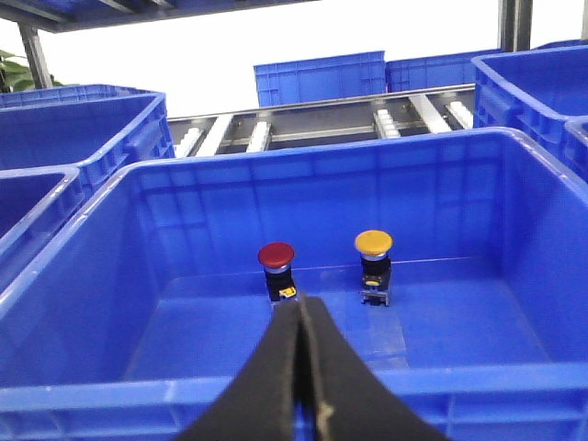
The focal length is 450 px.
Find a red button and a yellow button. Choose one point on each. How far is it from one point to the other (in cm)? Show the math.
Red button: pixel (277, 254), depth ≈ 47.3 cm
Yellow button: pixel (374, 243), depth ≈ 46.4 cm
Offset across the image ≈ 10.1 cm
Depth offset = 47.3 − 46.4 = 0.9 cm
Straight-line distance = √(offset across the image² + depth offset²) = √(10.1² + 0.9²) = 10.1 cm
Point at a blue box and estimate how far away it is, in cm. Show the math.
Location: (345, 75)
Edges: (257, 86), (384, 71)
Size in pixels = √((384 − 257)² + (86 − 71)²) = 128 px
Actual size ≈ 41.4 cm
Distance = focal length × actual size ÷ size in pixels = 450 × 41.4 ÷ 128 = 145.5 cm
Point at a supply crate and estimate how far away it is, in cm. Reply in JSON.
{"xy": [98, 137], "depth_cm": 84.4}
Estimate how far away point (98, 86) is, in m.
1.593
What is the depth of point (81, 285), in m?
0.390
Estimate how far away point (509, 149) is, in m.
0.460
